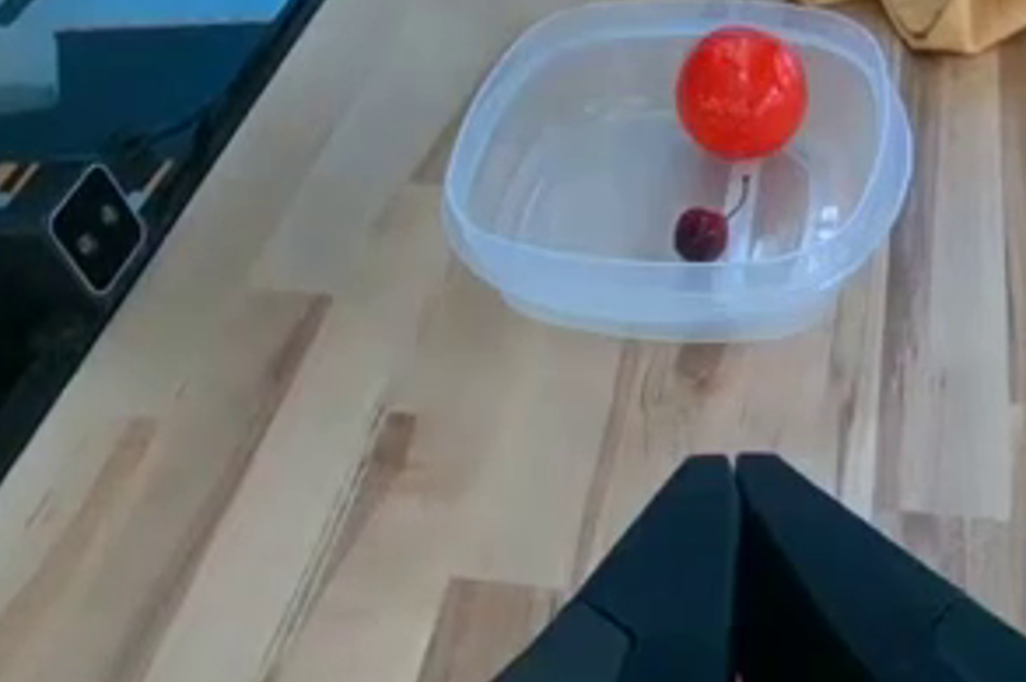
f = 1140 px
If the small cherry at (702, 229) swapped spots with whatever lies at the centre of the frame, would the centre item head right or left? Answer: right
Seen through the front of a slide of this image, which side holds the orange toy fruit at (740, 89), left or right? Answer: right
